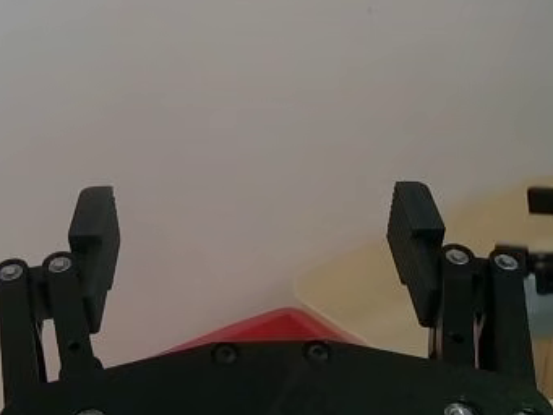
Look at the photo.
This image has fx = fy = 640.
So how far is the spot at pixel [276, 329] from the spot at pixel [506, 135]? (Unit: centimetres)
35.7 cm
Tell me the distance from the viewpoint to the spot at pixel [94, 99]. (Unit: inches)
18.2 in
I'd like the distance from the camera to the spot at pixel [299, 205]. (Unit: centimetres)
57.7 cm
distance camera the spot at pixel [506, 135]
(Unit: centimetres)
71.1 cm
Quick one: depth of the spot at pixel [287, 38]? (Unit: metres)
0.534 m
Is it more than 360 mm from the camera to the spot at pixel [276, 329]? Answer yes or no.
yes
